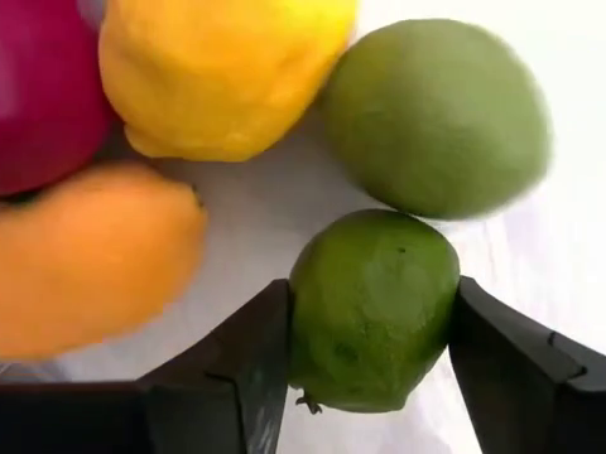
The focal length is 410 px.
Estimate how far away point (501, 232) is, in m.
0.150
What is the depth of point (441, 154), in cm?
10.0
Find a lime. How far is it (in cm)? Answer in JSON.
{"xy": [371, 309], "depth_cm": 9.0}
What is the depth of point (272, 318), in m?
0.082
